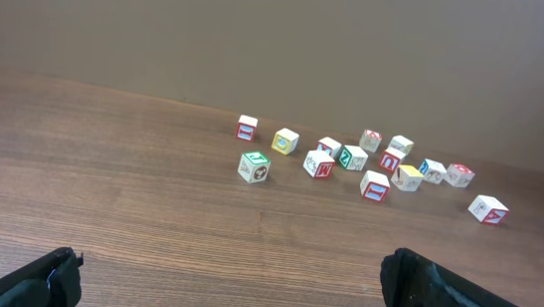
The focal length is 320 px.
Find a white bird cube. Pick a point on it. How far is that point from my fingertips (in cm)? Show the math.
Where the fingertips would meet: at (233, 264), depth ~ 9.5 cm
White bird cube: at (489, 210), depth ~ 46.5 cm
Ahead = object depth - fingertip depth = 46.5 - 9.5 = 37.0 cm
Right of the fingertips ~ 36.9 cm
Down from the fingertips ~ 5.4 cm
Total distance = sqrt(ahead**2 + right**2 + down**2) = sqrt(37.0**2 + 36.9**2 + 5.4**2) = 52.5 cm
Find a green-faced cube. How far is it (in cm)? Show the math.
Location: (352, 159)
Opposite edges: (341, 154), (365, 162)
Size in the image = sqrt((365 - 341)**2 + (162 - 154)**2) = 25 px
Physical size ~ 4.0 cm
Distance from the camera = focal length * physical size / size in the image = 320 * 4.0 / 25 = 51.2 cm
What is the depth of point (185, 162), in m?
0.442
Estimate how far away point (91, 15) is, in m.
0.540
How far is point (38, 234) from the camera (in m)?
0.293
